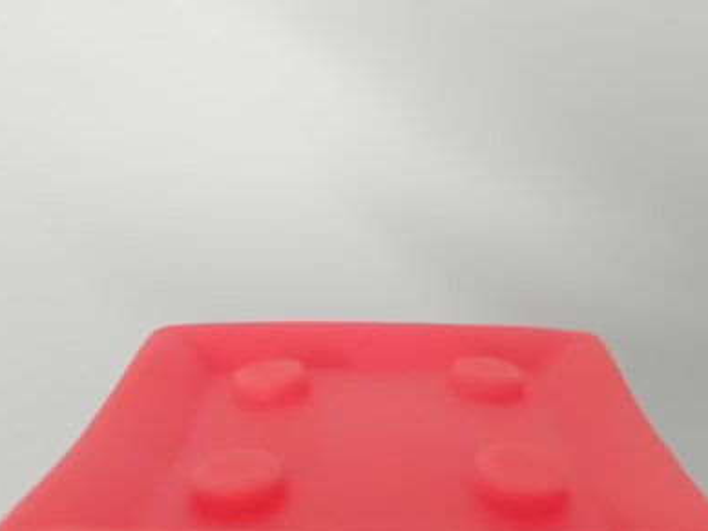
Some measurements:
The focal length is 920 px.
1. Roughly how far is the spot at (x=39, y=287) from the spot at (x=79, y=281) in the actual scene in centimetres? Just the number.
1.0
2. Looking at this photo, is the spot at (x=39, y=287) farther from the camera than the spot at (x=427, y=338)? Answer yes or no.
Yes
3. Checking: how far is the spot at (x=88, y=506) from the spot at (x=42, y=374) in centimetres? Just the number.
17.6
